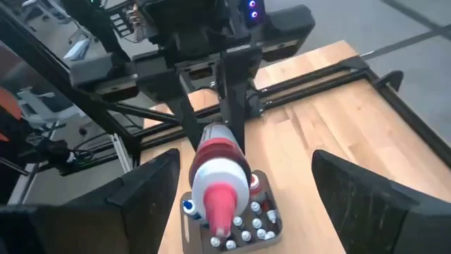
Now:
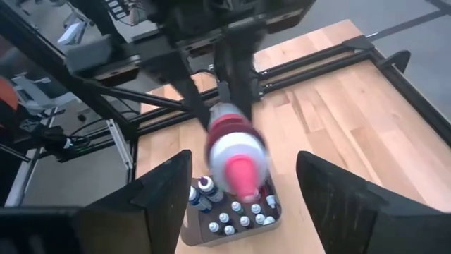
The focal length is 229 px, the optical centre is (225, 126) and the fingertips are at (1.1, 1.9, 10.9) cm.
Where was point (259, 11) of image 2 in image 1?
[256, 39]
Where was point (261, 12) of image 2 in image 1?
[258, 40]
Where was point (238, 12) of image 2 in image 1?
[235, 39]
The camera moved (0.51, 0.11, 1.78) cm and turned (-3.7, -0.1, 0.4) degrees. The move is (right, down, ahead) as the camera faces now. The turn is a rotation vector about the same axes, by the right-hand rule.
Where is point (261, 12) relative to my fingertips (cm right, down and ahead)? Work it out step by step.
In image 1: (258, 40)
Lens distortion: small, but the parallax is too slight for a reliable depth
Depth by eye ≈ 16.8 cm
Right of the camera = (x - centre x) × depth / focal length = (261 - 225) × 16.8 / 229 = 2.6 cm
Down from the camera = (y - centre y) × depth / focal length = (12 - 126) × 16.8 / 229 = -8.4 cm
Offset = (right, down, depth) - fingertips = (2.6, -8.4, 16.8) - (1.1, 1.9, 10.9) = (1.5, -10.3, 5.9) cm
Is that point where the fingertips would close? no
